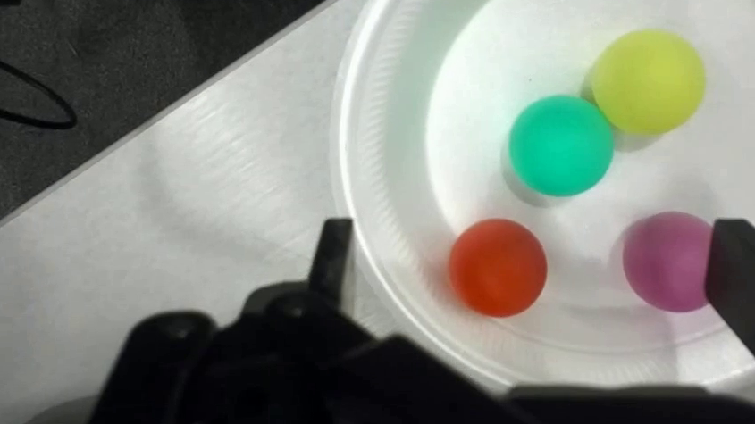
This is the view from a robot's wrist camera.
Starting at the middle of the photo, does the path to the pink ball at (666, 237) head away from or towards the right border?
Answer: towards
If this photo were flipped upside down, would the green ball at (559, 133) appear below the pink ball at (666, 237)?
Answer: yes
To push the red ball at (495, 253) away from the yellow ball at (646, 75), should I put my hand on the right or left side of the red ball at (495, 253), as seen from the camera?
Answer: right
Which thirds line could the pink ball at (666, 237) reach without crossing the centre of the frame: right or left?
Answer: right
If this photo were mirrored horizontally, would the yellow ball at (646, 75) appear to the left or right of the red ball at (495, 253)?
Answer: left
